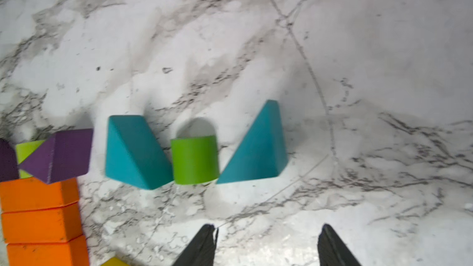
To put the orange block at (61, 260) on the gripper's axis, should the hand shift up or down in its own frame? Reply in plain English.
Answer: To aim directly at the orange block at (61, 260), the end effector must shift, in its own frame, down.
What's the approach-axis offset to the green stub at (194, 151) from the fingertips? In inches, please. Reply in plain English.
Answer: The approach depth from the fingertips to the green stub at (194, 151) is about 2.3 in.
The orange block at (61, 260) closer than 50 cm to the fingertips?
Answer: Yes
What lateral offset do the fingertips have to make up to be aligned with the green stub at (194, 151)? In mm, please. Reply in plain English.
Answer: The sideways correction needed to align the end effector with the green stub at (194, 151) is 52 mm to the left.
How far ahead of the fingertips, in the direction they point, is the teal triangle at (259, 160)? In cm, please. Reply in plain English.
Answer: Only counting the approach direction, the teal triangle at (259, 160) is forward of the fingertip plane by 3.9 cm.
